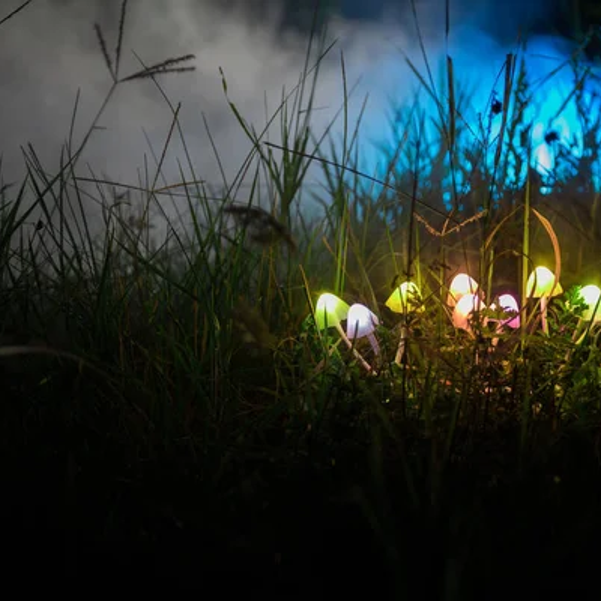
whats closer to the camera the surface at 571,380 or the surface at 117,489 Should be the surface at 117,489.
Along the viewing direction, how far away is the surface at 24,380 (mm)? 910 millimeters from the camera.
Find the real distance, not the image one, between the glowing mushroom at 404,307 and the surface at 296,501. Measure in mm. About 226 millimeters.
